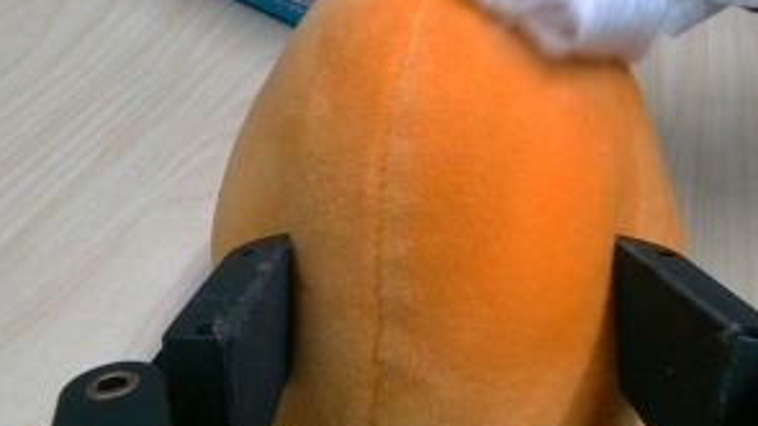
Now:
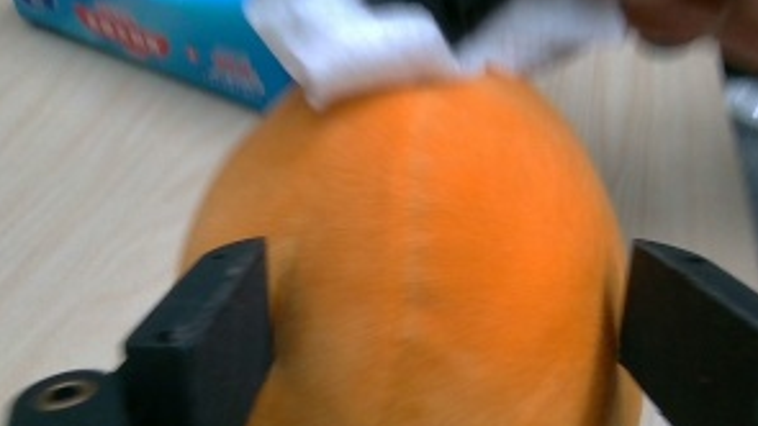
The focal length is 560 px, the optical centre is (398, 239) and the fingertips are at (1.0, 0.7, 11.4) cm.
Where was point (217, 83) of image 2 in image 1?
[282, 8]
